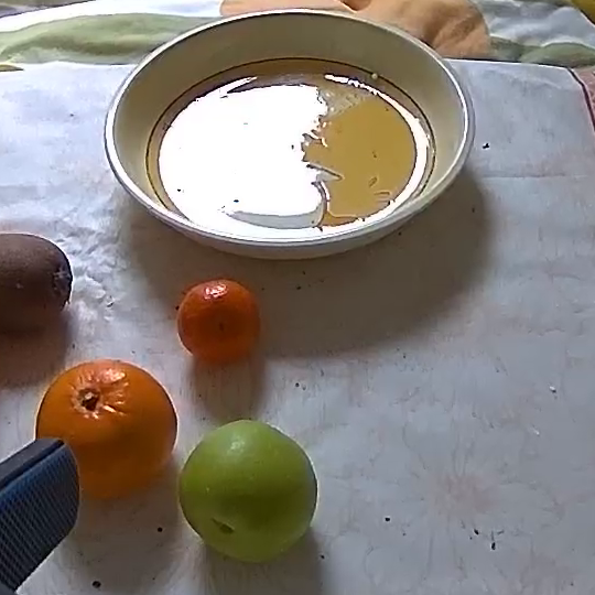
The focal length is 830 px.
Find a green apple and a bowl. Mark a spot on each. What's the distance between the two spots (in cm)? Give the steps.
Green apple: pixel (246, 487), depth ≈ 28.8 cm
Bowl: pixel (209, 143), depth ≈ 46.2 cm
Offset in the image plane ≈ 15.2 cm
Depth offset = 46.2 - 28.8 = 17.4 cm
Total distance = √(offset in the image plane² + depth offset²) = √(15.2² + 17.4²) = 23.1 cm
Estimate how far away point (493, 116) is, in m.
0.49
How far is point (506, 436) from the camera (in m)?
0.35
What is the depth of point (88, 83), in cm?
51.6
